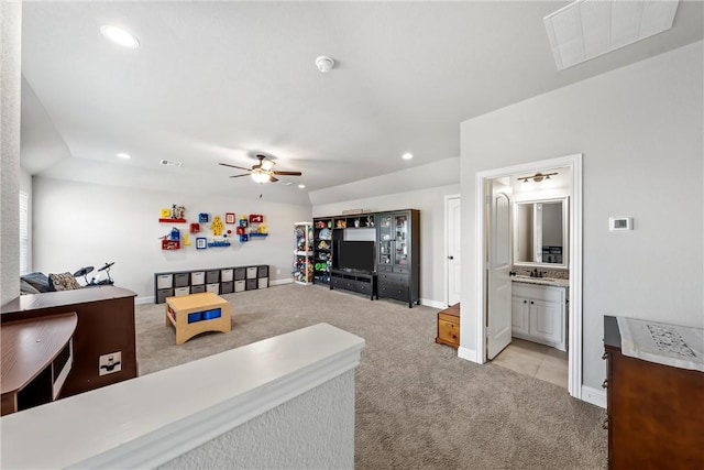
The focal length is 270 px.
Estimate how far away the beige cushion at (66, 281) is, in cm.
333.1
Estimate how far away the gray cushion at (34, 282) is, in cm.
292.0
